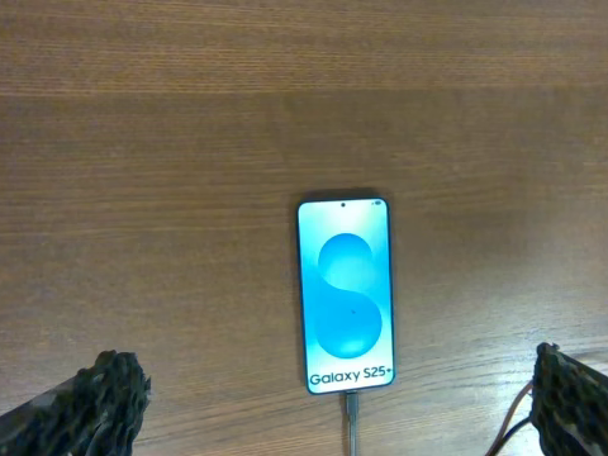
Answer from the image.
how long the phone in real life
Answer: 155 mm
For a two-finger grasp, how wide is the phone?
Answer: 73 mm
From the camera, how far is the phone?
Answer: 328 mm
